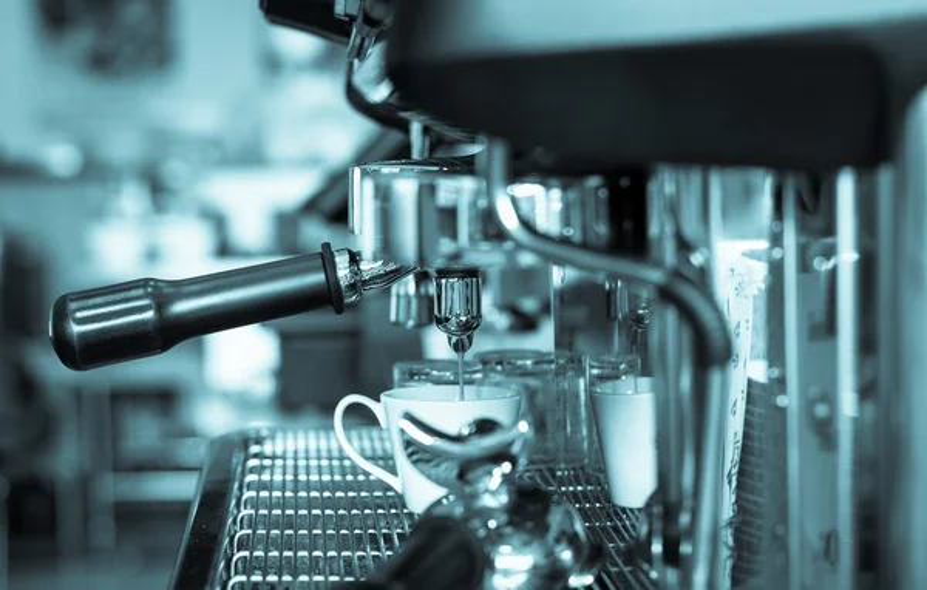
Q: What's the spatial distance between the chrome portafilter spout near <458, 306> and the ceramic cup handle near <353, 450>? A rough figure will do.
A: around 3 inches
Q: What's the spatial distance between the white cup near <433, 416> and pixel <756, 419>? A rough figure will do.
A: around 6 inches
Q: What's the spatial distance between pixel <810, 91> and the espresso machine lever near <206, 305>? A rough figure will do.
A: around 11 inches
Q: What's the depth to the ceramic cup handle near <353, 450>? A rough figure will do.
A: around 31 inches
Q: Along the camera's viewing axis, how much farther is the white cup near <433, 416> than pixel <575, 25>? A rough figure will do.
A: around 7 inches
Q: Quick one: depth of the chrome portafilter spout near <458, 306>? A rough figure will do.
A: around 31 inches
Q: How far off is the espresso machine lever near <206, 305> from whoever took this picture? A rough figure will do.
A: around 28 inches
